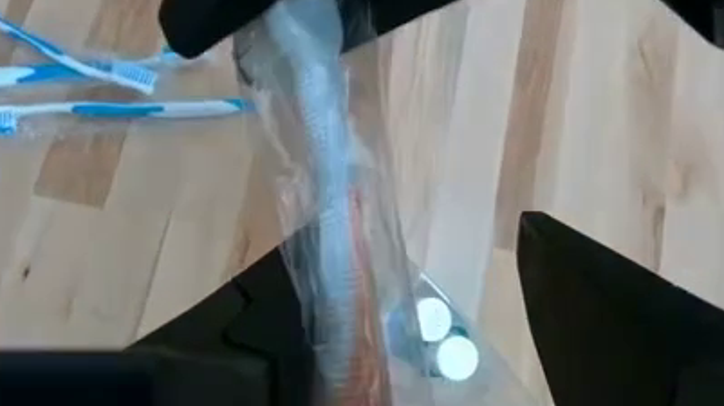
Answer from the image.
Input: Along the gripper's pointing direction, would the toothbrush seen at (121,74) lie beyond a 20 cm advance? Write 1 for yes and 0 for no.
Output: 1
Input: teleop check: sideways distance from claw to the toothbrush seen at (121,74)? Tell me briefly.
Output: Looks like 18.4 cm to the left.
